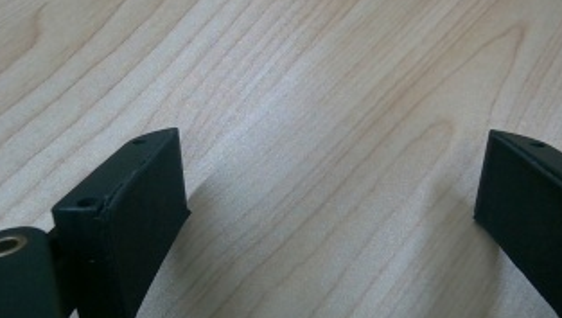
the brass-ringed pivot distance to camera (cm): 6.1
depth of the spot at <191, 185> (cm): 10.9
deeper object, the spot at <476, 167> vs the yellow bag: not in view
